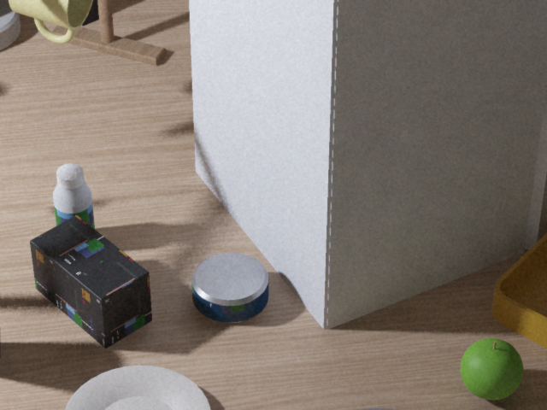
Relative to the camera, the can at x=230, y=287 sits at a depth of 5.8 feet.
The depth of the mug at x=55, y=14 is 6.1 feet.
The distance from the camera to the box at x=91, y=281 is 5.6 feet.
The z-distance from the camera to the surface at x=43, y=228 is 6.2 feet.
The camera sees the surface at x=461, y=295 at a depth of 5.9 feet.
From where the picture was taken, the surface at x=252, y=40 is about 5.5 feet away.
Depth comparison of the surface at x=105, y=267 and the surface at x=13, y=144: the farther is the surface at x=13, y=144.
